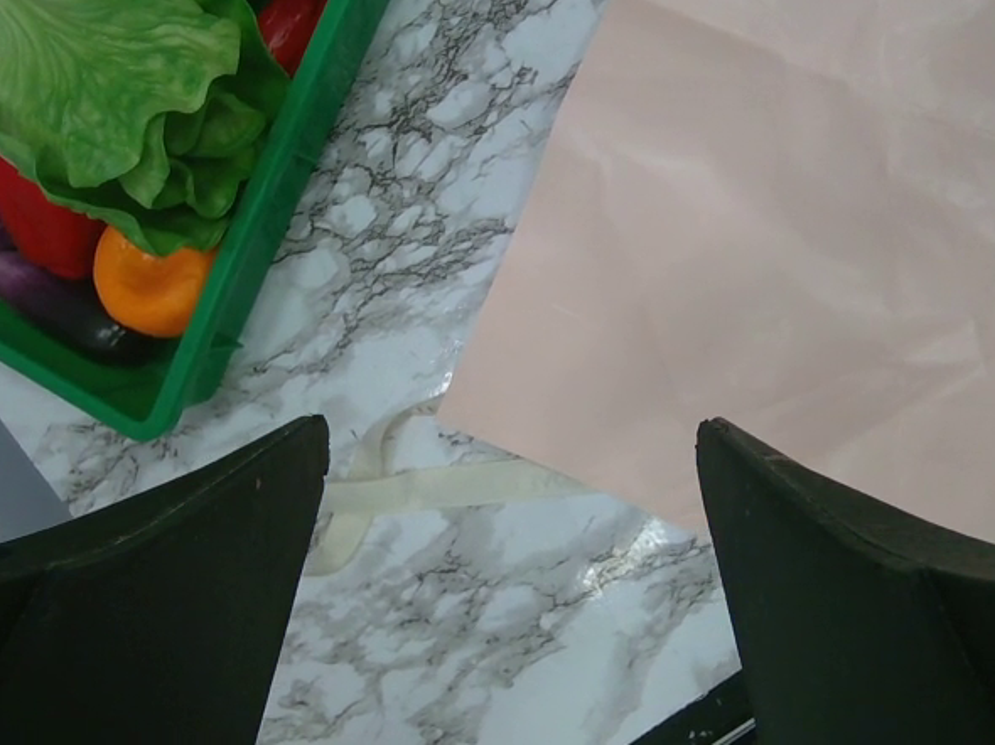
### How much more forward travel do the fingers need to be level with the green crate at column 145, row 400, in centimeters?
Around 14.9 centimeters to go.

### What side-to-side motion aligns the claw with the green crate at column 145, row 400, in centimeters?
23.0 centimeters left, approximately.

